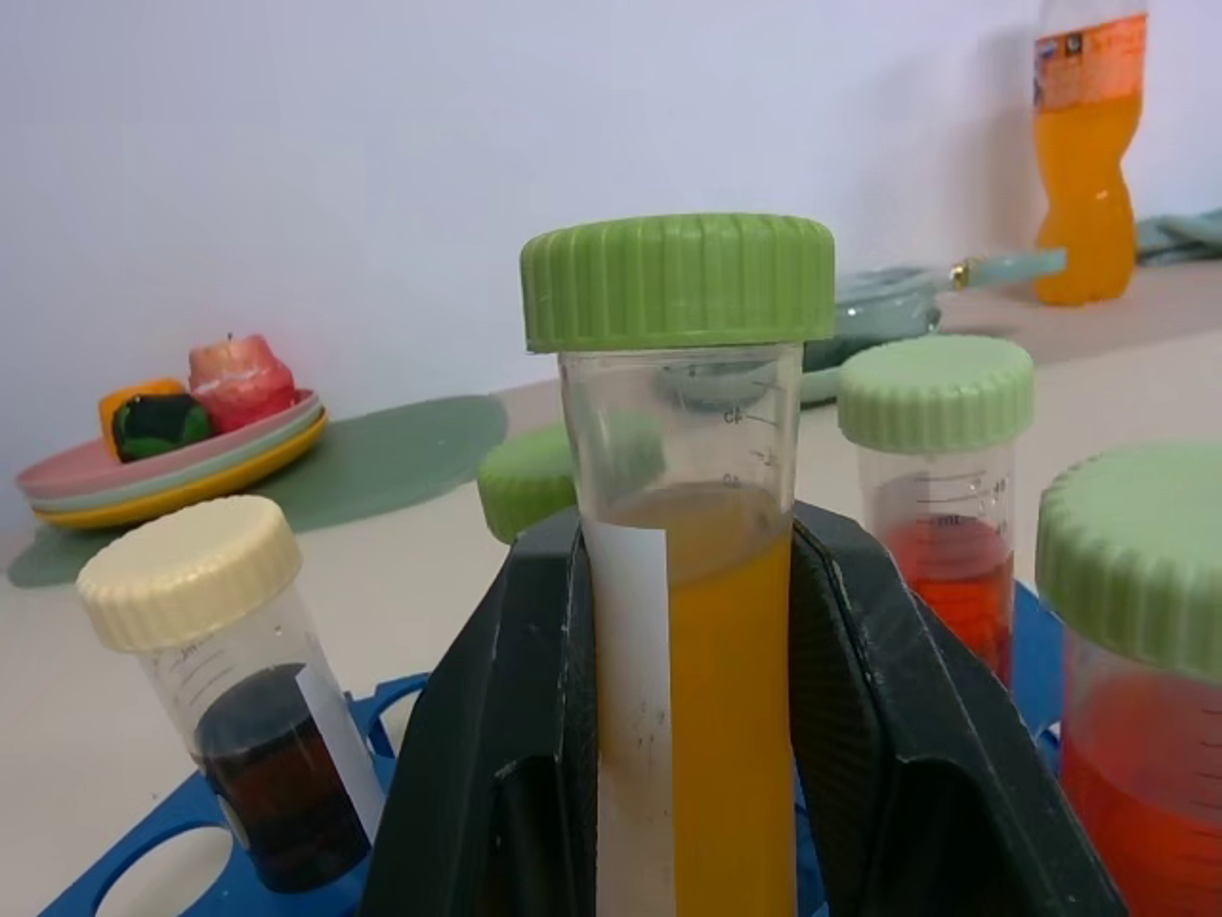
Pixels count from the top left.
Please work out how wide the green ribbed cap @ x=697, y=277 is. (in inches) 0.5 in
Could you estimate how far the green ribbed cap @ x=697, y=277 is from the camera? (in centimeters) 7.0 cm
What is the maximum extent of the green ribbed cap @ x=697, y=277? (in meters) 0.032 m
